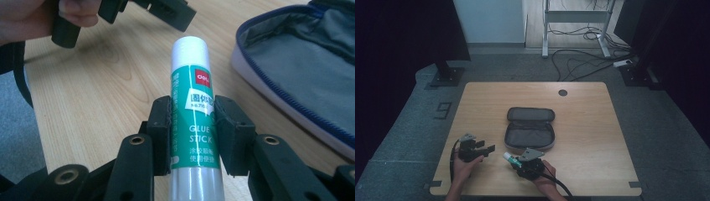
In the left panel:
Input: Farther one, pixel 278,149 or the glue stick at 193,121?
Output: Probably the glue stick at 193,121.
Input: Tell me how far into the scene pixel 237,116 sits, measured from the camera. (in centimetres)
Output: 7.9 cm.
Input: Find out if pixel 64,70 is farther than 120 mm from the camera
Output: Yes
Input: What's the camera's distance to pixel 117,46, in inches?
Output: Estimated at 9.4 in.
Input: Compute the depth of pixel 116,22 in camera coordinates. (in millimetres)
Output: 274 mm from the camera.
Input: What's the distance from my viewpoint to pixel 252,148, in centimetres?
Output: About 7.1 cm.
